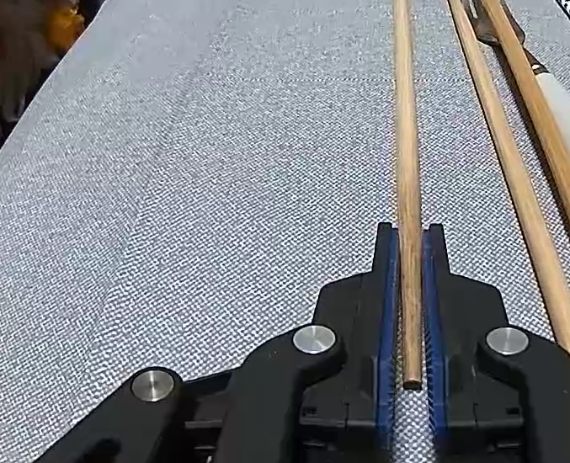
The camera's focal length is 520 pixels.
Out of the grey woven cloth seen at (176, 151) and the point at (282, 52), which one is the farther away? the point at (282, 52)
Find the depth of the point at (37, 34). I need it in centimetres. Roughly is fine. 79 cm
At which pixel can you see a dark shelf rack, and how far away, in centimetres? There isn't a dark shelf rack in this view.
